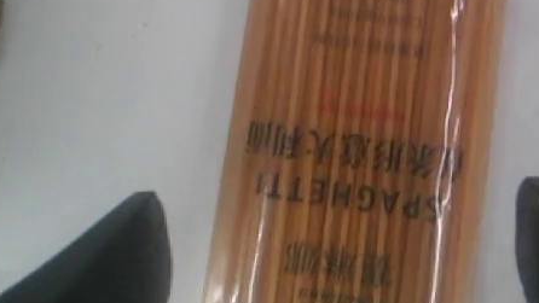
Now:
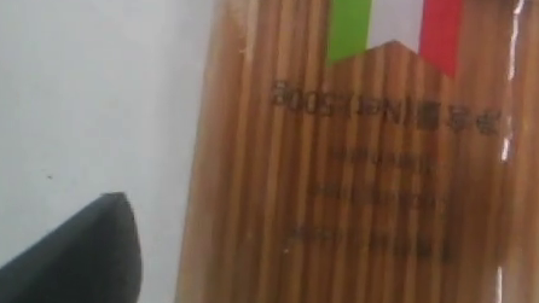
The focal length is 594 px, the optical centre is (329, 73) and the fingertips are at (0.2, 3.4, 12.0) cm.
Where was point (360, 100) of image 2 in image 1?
out of view
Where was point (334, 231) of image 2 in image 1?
[344, 37]
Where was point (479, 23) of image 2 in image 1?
out of view
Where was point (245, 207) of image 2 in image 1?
[286, 22]
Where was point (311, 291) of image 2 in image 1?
[328, 74]
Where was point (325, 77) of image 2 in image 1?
out of view
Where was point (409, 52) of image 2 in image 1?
out of view
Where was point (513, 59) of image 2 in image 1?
out of view
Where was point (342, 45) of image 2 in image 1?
out of view
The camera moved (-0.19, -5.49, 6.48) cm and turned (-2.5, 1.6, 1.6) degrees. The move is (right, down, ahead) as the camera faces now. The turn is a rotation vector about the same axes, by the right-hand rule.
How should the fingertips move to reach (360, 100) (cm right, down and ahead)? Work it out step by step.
Same point in image 1: out of view, so can't triangulate
Estimated depth: about 13.3 cm
Right of the camera = (x - centre x) * depth / focal length = (360 - 329) * 13.3 / 594 = 0.7 cm
Down from the camera = (y - centre y) * depth / focal length = (100 - 73) * 13.3 / 594 = 0.6 cm
Offset = (right, down, depth) - fingertips = (0.7, 0.6, 13.3) - (0.2, 3.4, 12.0) = (0.5, -2.8, 1.3) cm
Would the fingertips close on that exact spot? no
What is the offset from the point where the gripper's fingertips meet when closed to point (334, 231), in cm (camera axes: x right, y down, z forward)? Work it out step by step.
Same point in image 1: (344, 37)
Lens distortion: small
Without the rotation = (344, 37) rotated by (2.5, -1.6, -1.6) degrees = (326, 11)
Parallax in y = 11 - 231 = -220 px
Pixels from centre = 11 - 73 = -62 px
Depth = (focal length * move down - pixels from centre * move ahead) / parallax = (594 * (-5.49) - (-62) * 6.48) / (-220) = (-3261.06 - (-401.76)) / (-220) = -2859.3 / (-220) = 13.0 cm
Right of the camera = (x - centre x) * depth / focal length = (334 - 329) * 13.0 / 594 = 0.1 cm
Down from the camera = (y - centre y) * depth / focal length = (231 - 73) * 13.0 / 594 = 3.5 cm
Offset = (right, down, depth) - fingertips = (0.1, 3.5, 13.0) - (0.2, 3.4, 12.0) = (-0.1, 0.1, 1.0) cm
Would the fingertips close on that exact spot? maybe
